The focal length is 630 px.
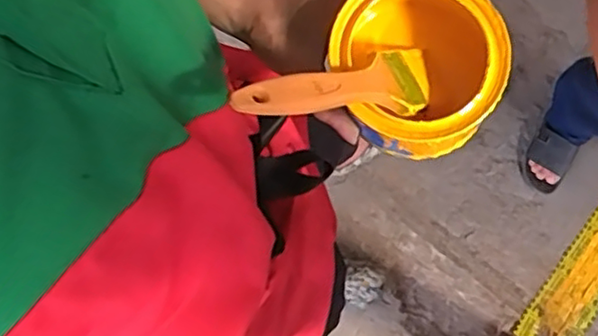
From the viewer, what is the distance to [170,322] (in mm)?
442

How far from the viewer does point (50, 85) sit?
0.257 m

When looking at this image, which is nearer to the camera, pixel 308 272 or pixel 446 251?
pixel 308 272

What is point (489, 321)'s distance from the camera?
1.369 metres

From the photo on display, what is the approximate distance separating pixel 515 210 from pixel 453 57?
111.2 cm

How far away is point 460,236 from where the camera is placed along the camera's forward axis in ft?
4.715

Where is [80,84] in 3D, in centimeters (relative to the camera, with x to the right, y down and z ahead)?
(-8.4, -3.4, 27.1)

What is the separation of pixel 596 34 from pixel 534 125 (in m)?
1.115

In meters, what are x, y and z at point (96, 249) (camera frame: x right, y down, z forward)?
(-0.079, 0.033, 0.278)

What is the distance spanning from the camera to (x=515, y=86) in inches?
58.46

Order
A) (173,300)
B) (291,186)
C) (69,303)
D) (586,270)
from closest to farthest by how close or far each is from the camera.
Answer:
(69,303) < (173,300) < (291,186) < (586,270)

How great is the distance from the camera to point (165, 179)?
32.0 cm

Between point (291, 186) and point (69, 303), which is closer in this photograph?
point (69, 303)

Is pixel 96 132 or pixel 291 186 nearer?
pixel 96 132

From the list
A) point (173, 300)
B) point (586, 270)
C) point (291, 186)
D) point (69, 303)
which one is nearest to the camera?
point (69, 303)

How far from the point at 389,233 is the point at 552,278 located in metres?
0.399

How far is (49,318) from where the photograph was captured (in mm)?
265

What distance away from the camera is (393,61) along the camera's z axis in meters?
0.392

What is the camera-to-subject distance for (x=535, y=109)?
4.807 ft

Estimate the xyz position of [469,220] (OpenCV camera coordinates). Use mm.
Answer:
(402, 124, 1443)

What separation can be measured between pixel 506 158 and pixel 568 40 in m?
0.351

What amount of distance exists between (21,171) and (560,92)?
3.637ft

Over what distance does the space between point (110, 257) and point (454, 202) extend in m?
1.248
